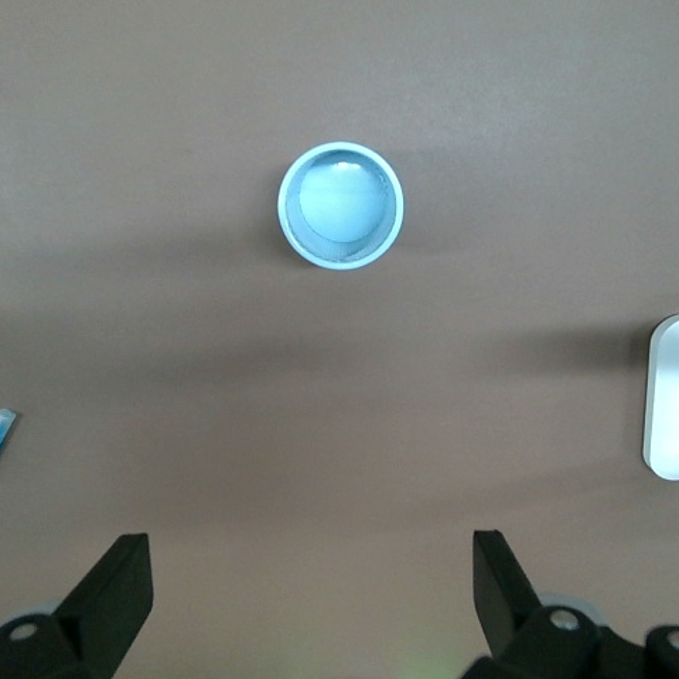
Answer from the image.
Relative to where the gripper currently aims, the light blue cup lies 0.007 meters right and 0.153 meters up.
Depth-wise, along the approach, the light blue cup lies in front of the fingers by 0.333 meters.
